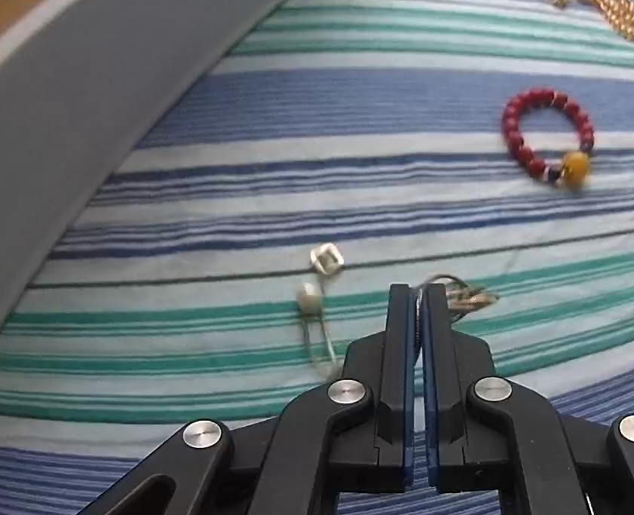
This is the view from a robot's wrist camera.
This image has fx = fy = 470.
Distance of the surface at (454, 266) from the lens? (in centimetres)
20.9 cm.
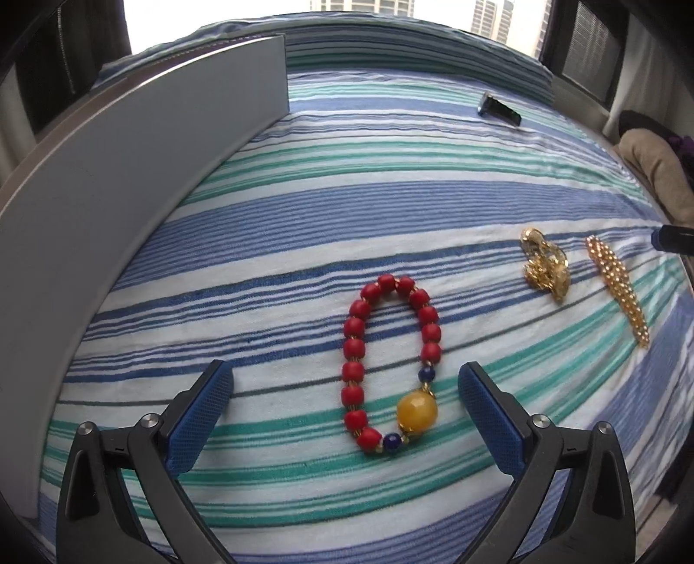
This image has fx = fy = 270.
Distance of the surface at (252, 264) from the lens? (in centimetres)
14.0 cm.
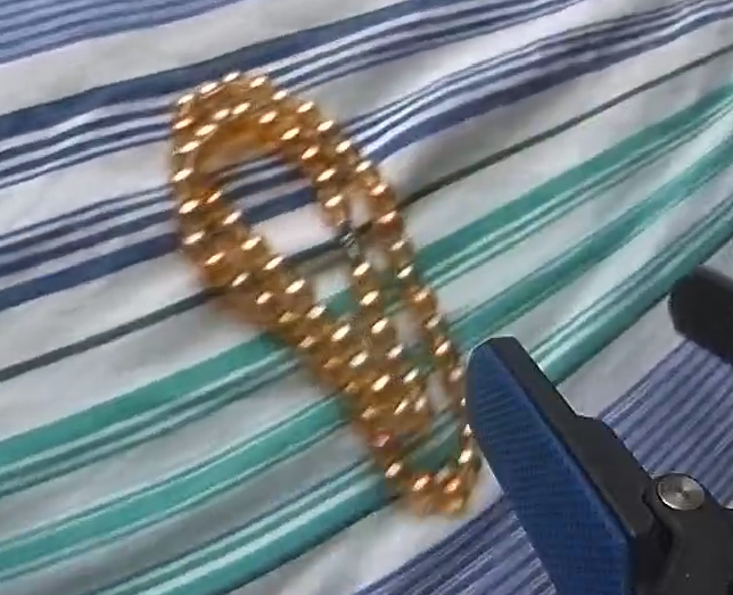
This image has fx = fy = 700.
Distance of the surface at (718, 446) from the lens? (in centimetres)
19.2 cm.
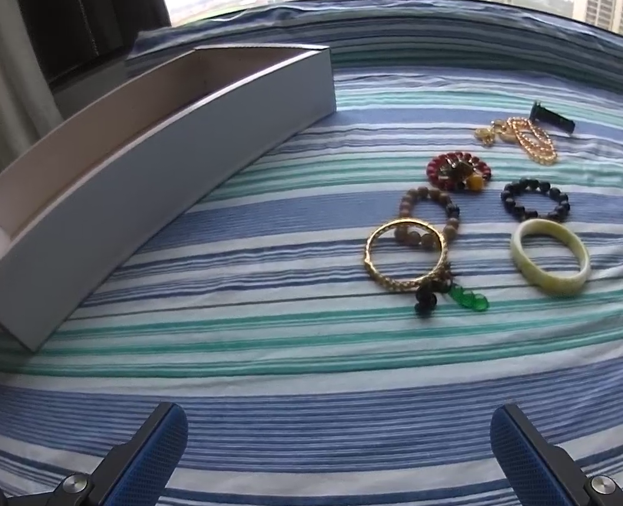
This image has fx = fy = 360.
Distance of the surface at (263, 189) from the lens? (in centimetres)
37.9 cm.
